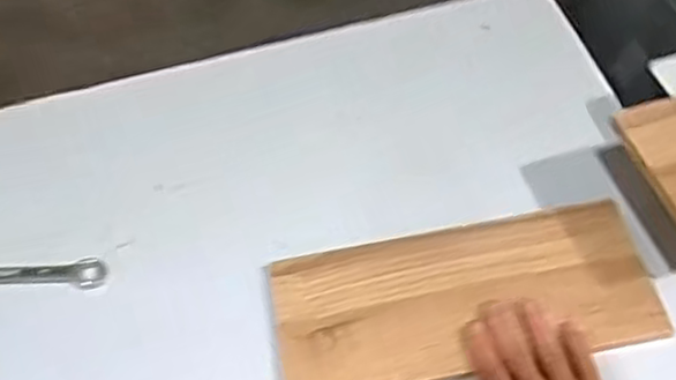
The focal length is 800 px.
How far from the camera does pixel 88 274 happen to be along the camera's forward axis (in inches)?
27.44

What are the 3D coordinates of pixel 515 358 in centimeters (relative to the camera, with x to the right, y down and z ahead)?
(13.3, 12.6, 58.8)

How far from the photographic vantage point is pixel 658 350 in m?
0.620

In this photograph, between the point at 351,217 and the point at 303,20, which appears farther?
the point at 303,20

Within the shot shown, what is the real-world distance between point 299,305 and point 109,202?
0.259 m

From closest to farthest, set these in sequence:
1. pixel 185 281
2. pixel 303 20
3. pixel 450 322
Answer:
pixel 450 322 < pixel 185 281 < pixel 303 20

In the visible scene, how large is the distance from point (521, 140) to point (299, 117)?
234 mm

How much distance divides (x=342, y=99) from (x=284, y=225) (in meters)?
0.150

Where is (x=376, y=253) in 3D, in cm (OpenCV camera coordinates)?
(3.3, 5.5, 68.2)

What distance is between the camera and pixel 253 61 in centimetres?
88.3

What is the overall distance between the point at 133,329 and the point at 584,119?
477 millimetres

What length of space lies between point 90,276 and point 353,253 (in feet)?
0.756

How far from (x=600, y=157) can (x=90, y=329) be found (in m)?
0.503

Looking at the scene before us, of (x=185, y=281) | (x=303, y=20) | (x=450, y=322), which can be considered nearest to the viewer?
(x=450, y=322)

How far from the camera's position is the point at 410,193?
80.2cm

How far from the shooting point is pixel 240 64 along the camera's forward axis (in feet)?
2.890

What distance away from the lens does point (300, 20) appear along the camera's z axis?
2.891 metres

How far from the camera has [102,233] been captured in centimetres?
77.4

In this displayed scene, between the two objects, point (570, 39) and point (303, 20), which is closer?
point (570, 39)

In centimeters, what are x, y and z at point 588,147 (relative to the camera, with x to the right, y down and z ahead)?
(23.7, -4.0, 74.7)

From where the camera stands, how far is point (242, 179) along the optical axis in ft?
2.697

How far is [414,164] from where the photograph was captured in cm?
81.4
